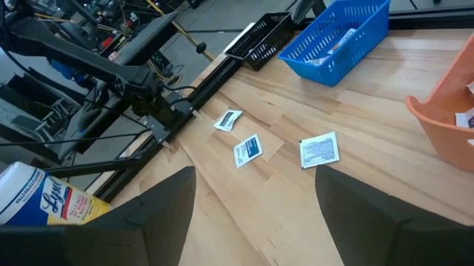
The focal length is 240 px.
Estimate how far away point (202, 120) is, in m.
0.572
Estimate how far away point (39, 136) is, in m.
3.925
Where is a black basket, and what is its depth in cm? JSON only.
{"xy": [270, 33], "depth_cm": 52.7}
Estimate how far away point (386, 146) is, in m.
0.271
